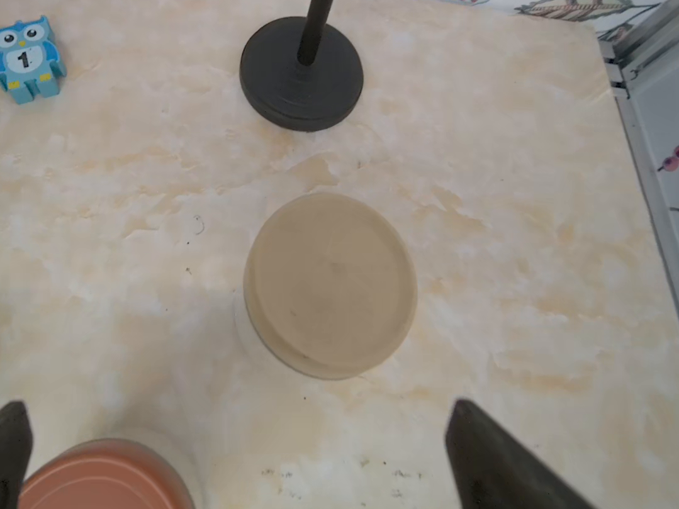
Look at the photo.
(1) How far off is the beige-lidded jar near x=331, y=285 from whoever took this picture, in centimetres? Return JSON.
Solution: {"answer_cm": 20.9}
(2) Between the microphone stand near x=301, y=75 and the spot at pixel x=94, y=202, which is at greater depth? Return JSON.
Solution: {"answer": "microphone stand near x=301, y=75"}
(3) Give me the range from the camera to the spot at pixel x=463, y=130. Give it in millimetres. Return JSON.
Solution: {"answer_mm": 411}
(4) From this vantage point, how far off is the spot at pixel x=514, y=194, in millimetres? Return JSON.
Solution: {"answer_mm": 403}
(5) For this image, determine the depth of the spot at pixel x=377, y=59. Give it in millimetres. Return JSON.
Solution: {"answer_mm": 408}
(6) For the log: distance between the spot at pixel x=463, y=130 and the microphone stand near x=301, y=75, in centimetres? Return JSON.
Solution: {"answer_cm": 15.5}
